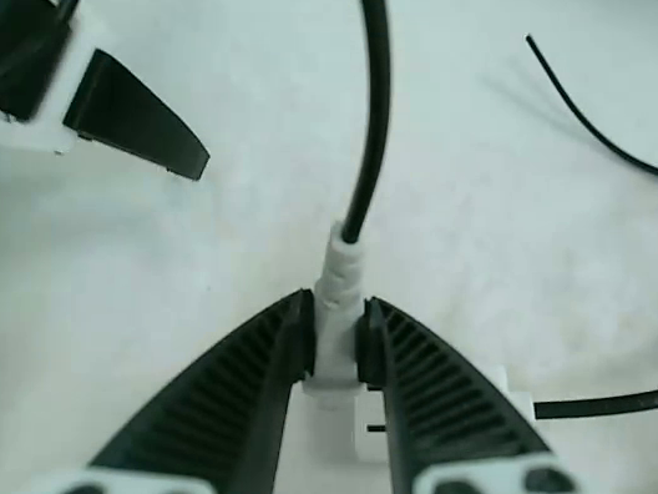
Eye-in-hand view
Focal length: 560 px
From the lens, the point at (343,432) is about 7 in away.
The camera is separated from the point at (638,321) by 8 in.
Measured point to point, the point at (565,3) and the point at (628,150) are 5 in apart.
The image puts the point at (628,150) at a depth of 10 in.
As the crow flies, the point at (239,444) to the point at (638,321) is 7 in.
Between the point at (239,444) and the point at (423,111), the one more in the foreground is the point at (239,444).
The distance from the camera to the point at (647,149) is 10 in.
The camera sees the point at (565,3) at a depth of 13 in.
